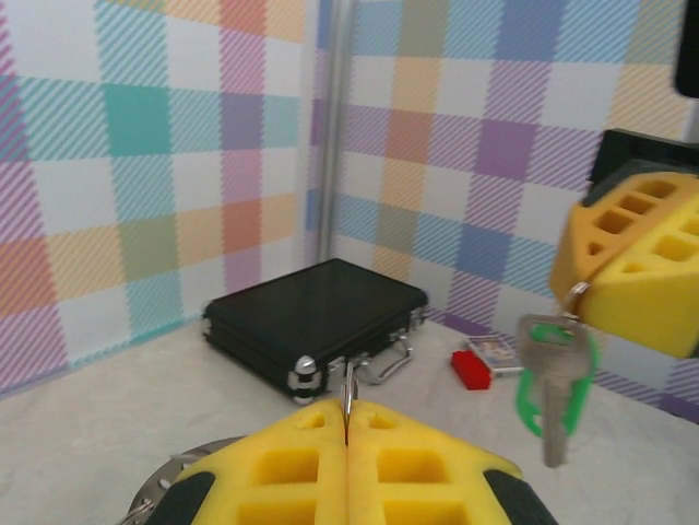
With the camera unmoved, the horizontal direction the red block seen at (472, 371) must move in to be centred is left.
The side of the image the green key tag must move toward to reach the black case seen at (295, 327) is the left.
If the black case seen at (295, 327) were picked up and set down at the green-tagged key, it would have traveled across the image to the right.
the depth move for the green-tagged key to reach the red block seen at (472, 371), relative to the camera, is farther
